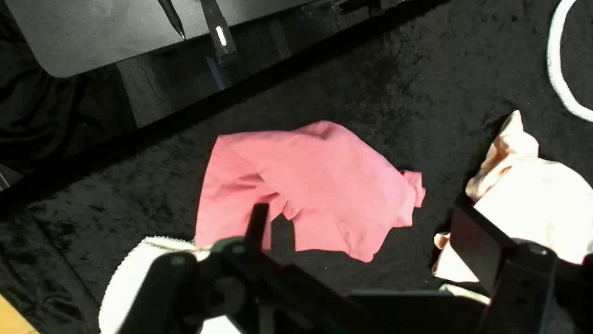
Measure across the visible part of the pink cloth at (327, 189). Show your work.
Actual size ≈ 29.1 cm
Opposite edges: (204, 178), (423, 199)
Size in pixels = √((423 - 204)² + (199 - 178)²) = 220 px
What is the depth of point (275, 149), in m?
0.380
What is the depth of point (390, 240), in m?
0.497
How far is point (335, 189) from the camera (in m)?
0.393
